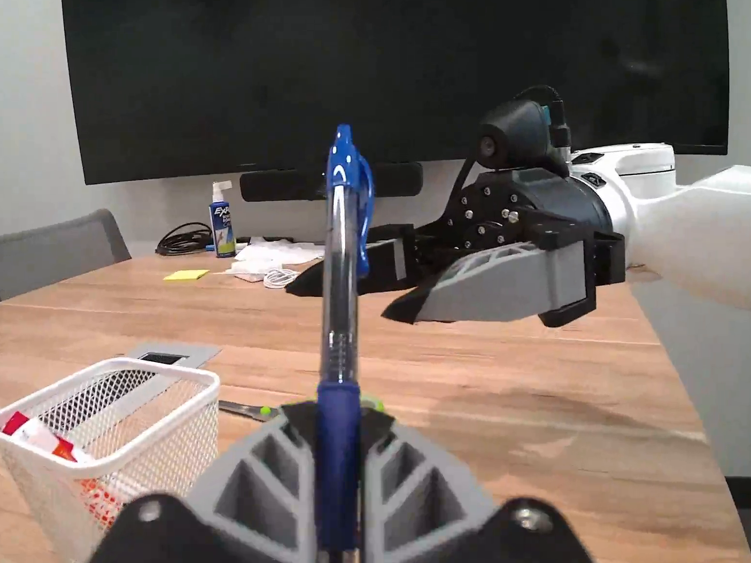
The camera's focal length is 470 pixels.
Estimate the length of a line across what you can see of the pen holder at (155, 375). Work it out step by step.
Actual span: about 11.8 cm
Edges: (25, 499), (219, 382)
Span in the image = sqrt((219 - 25)^2 + (499 - 382)^2) = 227 px
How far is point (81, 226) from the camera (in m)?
1.192
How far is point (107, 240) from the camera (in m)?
1.257
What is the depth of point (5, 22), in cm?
146.3
